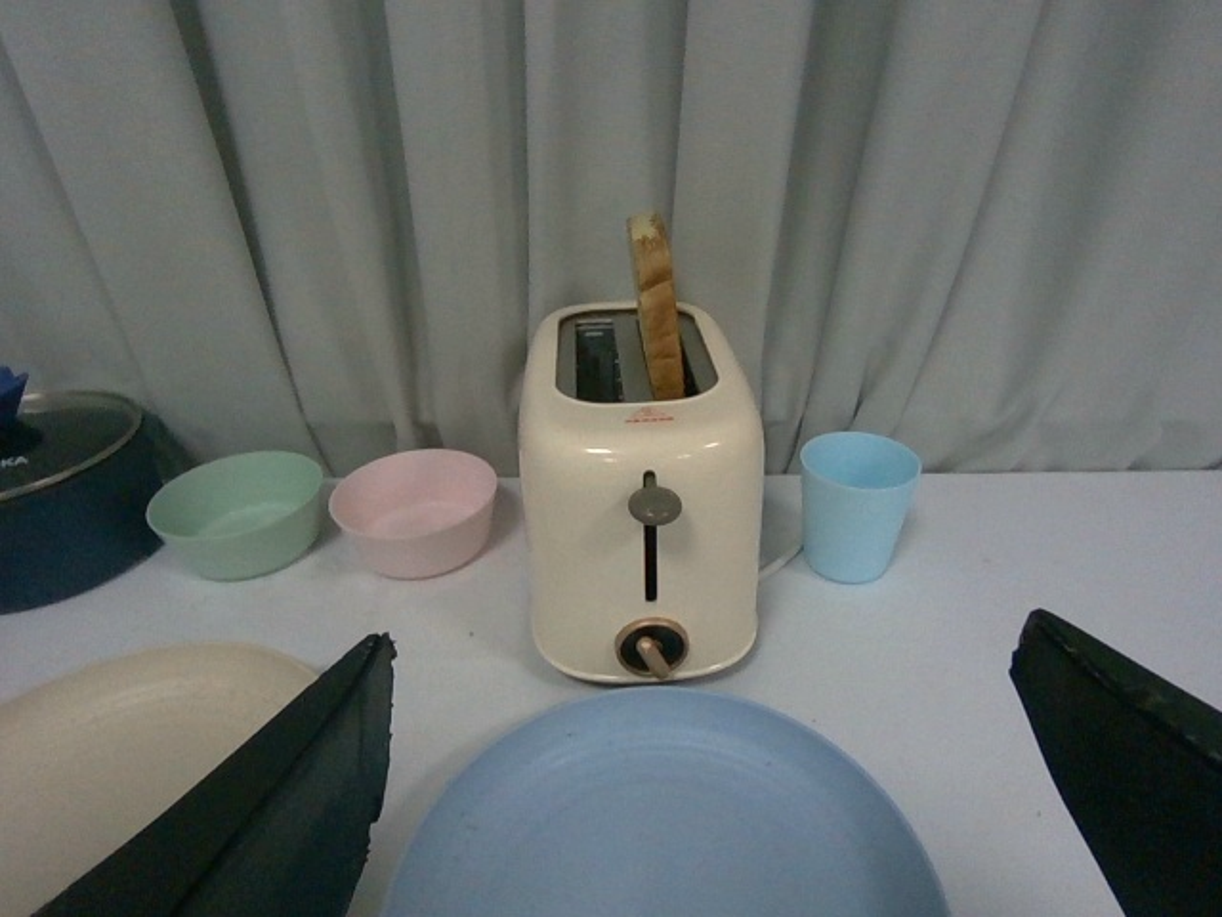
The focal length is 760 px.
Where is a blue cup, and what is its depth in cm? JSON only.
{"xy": [837, 535], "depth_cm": 47.7}
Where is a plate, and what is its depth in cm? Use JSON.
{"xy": [638, 801], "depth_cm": 35.7}
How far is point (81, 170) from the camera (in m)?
0.460
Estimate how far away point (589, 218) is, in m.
0.486
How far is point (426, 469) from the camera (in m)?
0.575
